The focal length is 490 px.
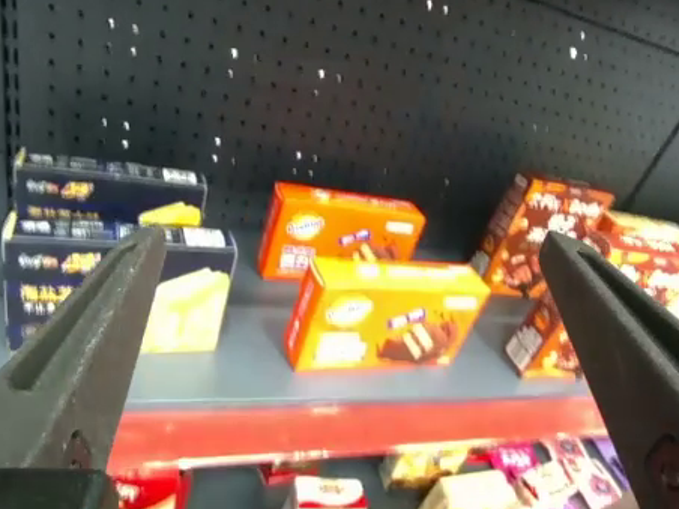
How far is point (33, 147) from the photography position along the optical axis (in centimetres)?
49.0

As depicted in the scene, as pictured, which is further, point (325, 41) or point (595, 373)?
point (325, 41)

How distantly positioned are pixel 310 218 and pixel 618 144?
0.490 meters

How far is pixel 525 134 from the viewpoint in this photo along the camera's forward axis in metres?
0.661

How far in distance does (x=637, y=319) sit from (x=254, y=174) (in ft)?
1.704

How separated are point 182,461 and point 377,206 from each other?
0.315m

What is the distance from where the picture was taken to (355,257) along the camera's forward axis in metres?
0.560

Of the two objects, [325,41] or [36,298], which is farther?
[325,41]

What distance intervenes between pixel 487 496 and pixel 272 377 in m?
0.449

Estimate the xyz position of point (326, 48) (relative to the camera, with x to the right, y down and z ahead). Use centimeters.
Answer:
(-1.4, -21.9, 52.7)

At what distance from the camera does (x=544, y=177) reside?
0.587 meters

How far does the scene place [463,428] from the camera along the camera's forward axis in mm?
481

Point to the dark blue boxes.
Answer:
(89, 266)

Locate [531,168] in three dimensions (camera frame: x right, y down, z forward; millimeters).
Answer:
(265, -119, 696)

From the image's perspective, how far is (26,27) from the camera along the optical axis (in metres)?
0.436

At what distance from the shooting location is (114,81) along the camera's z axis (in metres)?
0.482

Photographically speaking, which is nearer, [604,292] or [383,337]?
[604,292]

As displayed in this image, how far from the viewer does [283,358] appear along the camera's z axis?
1.434ft
